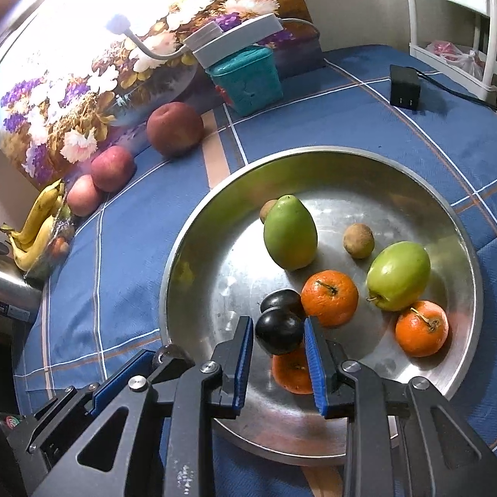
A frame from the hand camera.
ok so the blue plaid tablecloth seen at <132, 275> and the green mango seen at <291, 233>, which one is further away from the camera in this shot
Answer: the blue plaid tablecloth
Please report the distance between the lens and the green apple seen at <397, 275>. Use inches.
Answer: 4.9 in
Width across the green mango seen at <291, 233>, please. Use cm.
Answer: 3.6 cm
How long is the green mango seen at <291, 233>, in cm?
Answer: 5.2 cm
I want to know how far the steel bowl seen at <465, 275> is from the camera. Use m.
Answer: 0.120 m
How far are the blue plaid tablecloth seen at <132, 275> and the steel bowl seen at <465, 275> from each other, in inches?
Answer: 12.1 in
